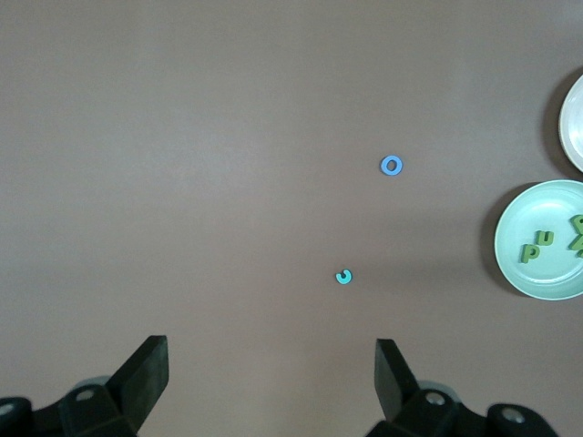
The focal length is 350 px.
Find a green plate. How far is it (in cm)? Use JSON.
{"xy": [551, 277], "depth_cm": 59.7}
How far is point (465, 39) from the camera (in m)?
0.567
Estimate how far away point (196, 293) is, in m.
0.630
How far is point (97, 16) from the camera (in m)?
0.584
